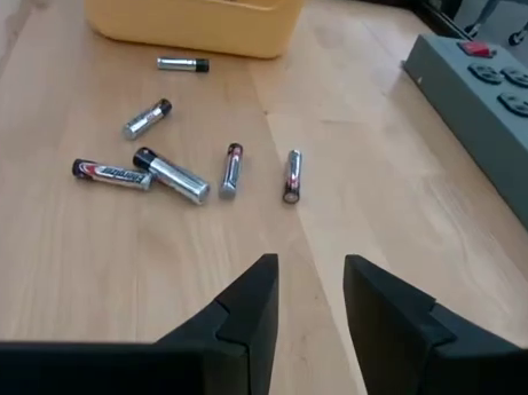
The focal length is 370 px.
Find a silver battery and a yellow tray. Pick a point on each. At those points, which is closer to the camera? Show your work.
Silver battery: at (173, 175), depth: about 21.7 cm
Yellow tray: at (234, 23), depth: about 31.3 cm
Compare the depths: 21.7 < 31.3
Closer: silver battery
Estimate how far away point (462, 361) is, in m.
0.051
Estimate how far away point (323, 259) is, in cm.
21.1
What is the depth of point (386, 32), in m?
0.481
